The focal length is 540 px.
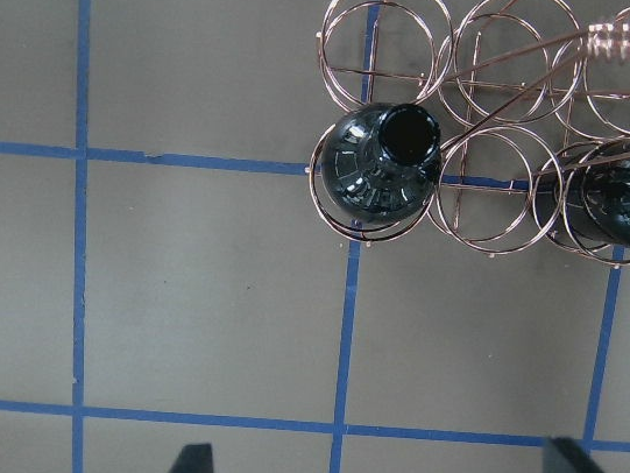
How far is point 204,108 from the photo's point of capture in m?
0.471

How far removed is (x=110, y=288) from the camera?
49.4 centimetres

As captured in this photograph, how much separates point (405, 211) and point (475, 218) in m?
0.185

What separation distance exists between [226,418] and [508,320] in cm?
27.8

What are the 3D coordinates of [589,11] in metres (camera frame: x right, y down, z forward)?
(0.233, -0.191, 0.449)

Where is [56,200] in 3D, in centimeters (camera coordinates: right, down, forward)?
(-22.8, -3.1, 48.5)

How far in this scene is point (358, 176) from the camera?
11.60 inches

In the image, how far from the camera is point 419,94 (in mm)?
427

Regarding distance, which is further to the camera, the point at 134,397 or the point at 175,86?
the point at 134,397

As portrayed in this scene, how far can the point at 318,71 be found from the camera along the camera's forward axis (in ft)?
1.523

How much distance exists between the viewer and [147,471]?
0.515 metres

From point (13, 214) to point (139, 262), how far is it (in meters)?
0.117

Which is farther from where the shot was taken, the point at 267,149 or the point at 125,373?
the point at 125,373

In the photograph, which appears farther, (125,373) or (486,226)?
(125,373)

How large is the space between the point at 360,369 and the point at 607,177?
271 mm

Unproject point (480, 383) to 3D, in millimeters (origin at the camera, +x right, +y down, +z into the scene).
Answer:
(154, 138, 493)

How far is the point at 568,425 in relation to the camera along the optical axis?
1.624 feet

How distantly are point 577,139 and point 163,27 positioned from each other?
0.367 meters

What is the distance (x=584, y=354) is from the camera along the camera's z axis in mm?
486

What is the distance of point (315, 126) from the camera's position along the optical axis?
0.469 meters

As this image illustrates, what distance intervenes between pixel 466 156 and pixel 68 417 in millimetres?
438
